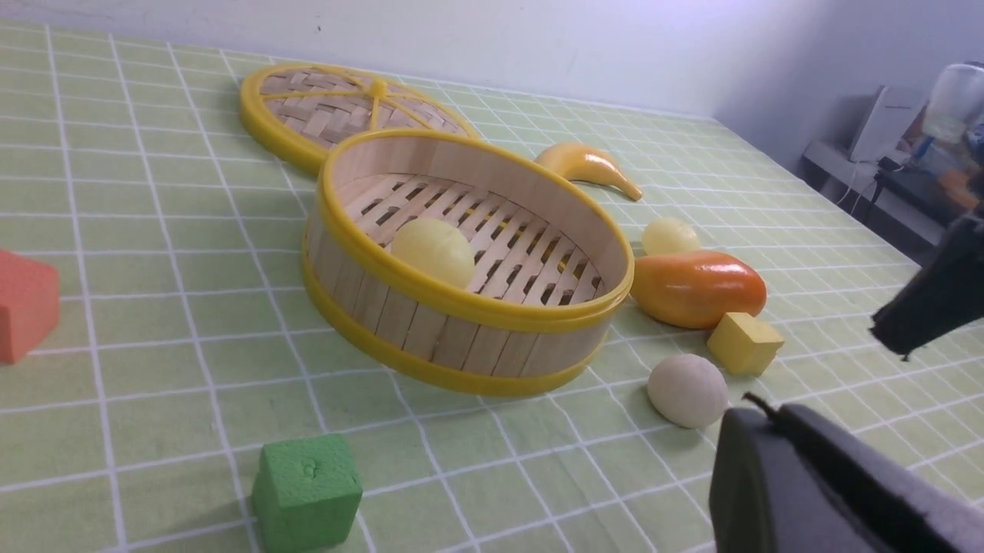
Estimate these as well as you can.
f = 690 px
To narrow the gap between the mango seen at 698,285 and the green cube seen at 309,485 by nudging only the green cube seen at 309,485, which side of the green cube seen at 309,485 do you touch, right or left, in the camera's view?
Left

If this scene were split into depth-ordered layers for compositing, would the layer for the mango sit below the layer for the green cube seen at 309,485?
Yes

If you push the green cube seen at 309,485 toward the centre of the photo, on which side of it are you, left or right?
Left

Sorting objects by depth in ascending order, with depth measured from the camera, which comes last, the mango or the green cube seen at 309,485?
The mango

Measuring sideways from the mango, which edge of the frame, right or left, could a ruler reach only in the longest distance?
Left

